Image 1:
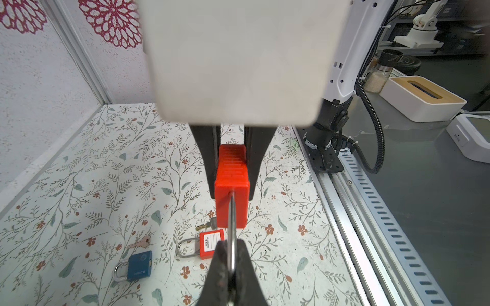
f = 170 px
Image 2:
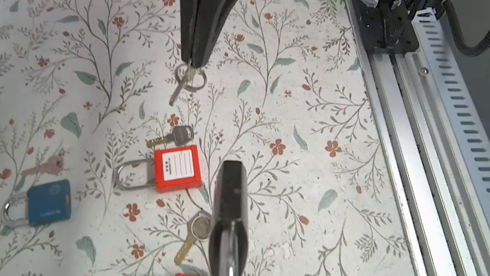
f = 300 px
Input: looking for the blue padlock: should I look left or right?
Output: left
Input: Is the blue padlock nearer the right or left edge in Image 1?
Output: left
